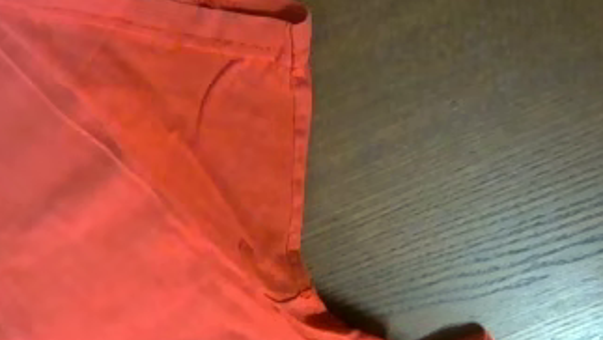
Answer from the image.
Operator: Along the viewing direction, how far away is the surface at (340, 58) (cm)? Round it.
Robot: 27 centimetres, roughly.
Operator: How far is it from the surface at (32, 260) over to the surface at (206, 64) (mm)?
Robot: That's roughly 126 millimetres.
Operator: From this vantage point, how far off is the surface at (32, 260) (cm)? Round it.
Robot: Estimated at 28 centimetres.
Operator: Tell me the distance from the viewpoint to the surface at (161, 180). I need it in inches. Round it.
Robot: About 11 inches.
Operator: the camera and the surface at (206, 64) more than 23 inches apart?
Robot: nope
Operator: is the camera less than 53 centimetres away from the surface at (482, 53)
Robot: yep
